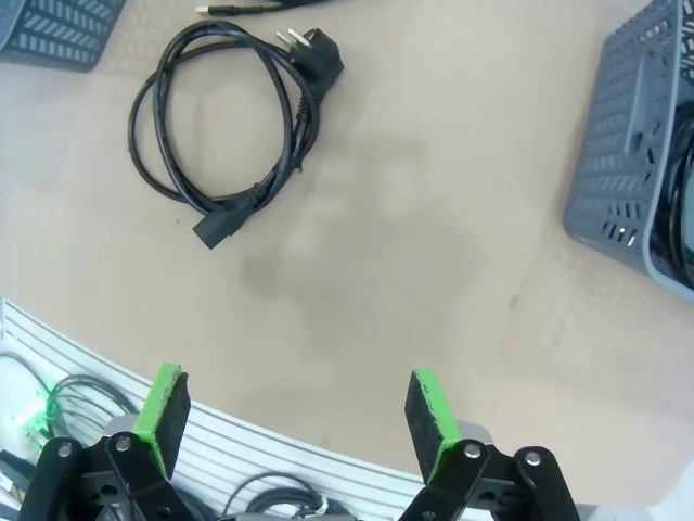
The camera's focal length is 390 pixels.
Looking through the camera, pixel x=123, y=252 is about 32.0 centimeters away.
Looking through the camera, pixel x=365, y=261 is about 30.6 centimeters away.
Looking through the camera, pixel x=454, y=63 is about 27.0 centimeters away.
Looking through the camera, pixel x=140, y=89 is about 28.8 centimeters away.
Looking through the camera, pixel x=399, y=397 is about 32.8 centimeters away.
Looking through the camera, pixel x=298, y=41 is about 24.8 centimeters away.
